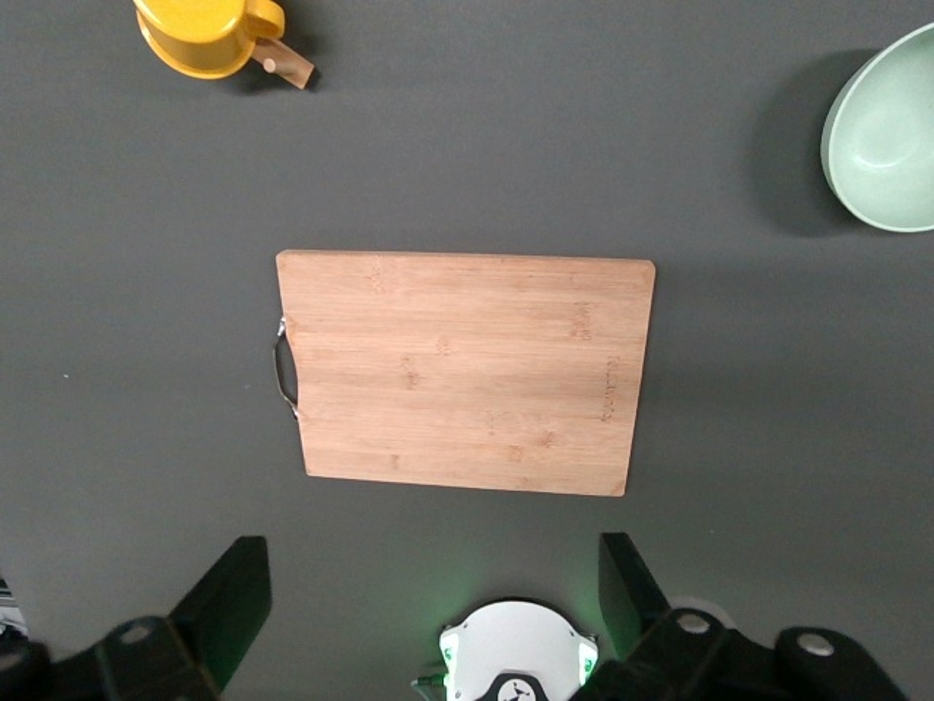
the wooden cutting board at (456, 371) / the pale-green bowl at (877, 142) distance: 38 centimeters
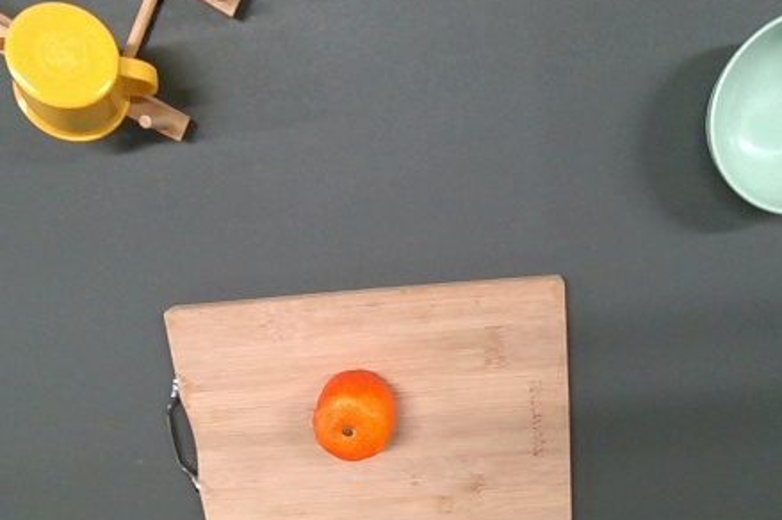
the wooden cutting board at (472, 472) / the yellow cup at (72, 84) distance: 42 centimeters
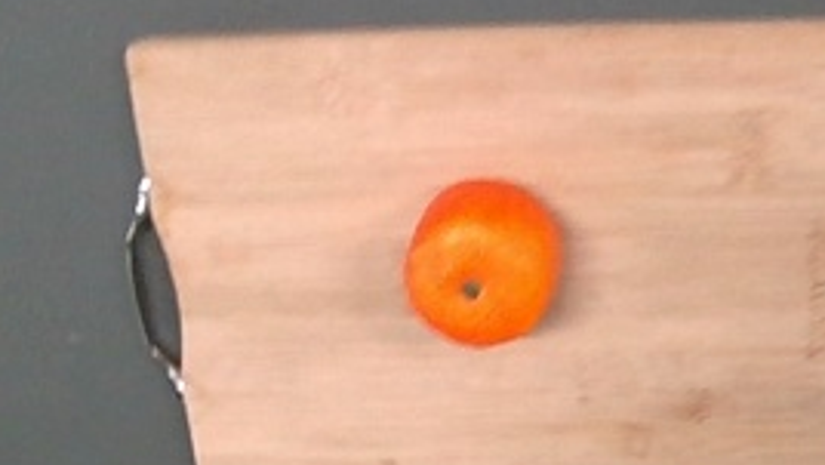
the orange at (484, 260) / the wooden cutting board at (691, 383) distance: 13 centimeters
